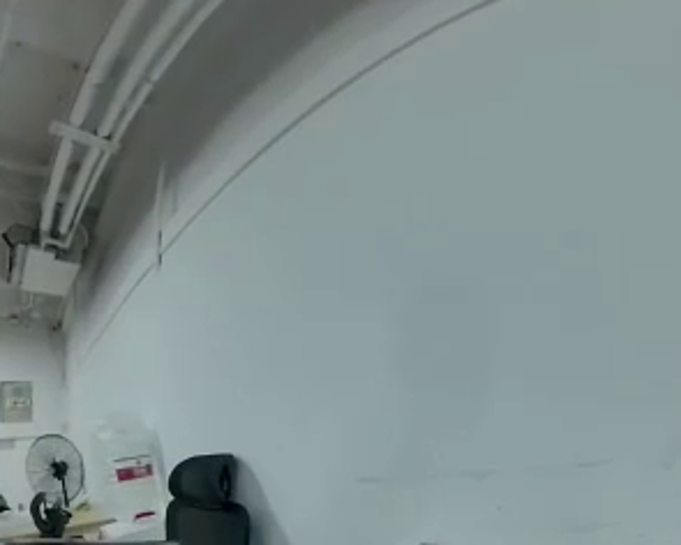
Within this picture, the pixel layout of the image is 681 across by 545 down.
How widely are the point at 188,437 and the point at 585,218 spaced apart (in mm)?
1510

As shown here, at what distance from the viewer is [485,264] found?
63.2 centimetres

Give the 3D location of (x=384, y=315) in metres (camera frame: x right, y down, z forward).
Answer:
(0.095, 0.092, 0.765)

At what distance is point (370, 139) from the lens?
94.5cm

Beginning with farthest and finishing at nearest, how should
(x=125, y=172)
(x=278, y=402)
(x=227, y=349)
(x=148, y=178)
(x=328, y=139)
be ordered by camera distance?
(x=125, y=172) → (x=148, y=178) → (x=227, y=349) → (x=328, y=139) → (x=278, y=402)

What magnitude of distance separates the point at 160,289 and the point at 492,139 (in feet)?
5.43

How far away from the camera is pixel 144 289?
1.96 metres

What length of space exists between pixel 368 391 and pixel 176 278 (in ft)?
4.06

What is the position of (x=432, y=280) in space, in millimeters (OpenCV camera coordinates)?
(186, 12, 702)

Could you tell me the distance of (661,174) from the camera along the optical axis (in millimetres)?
454

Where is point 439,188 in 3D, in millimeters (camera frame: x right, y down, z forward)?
(207, -188, 752)

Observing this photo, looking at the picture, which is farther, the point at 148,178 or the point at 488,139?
the point at 148,178

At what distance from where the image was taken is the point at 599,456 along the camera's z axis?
15.57 inches

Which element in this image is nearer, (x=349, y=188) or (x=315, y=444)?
(x=315, y=444)

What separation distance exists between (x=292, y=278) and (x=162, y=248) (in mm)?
1152

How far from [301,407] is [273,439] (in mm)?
159

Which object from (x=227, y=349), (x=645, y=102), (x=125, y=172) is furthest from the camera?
(x=125, y=172)

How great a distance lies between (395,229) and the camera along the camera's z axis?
31.62 inches

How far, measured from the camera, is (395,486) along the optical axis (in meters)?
0.63

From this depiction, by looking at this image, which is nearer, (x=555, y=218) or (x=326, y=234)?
(x=555, y=218)

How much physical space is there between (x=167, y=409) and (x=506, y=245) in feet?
5.10

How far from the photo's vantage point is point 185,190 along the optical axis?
1.78m

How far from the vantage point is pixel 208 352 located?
1.28 metres
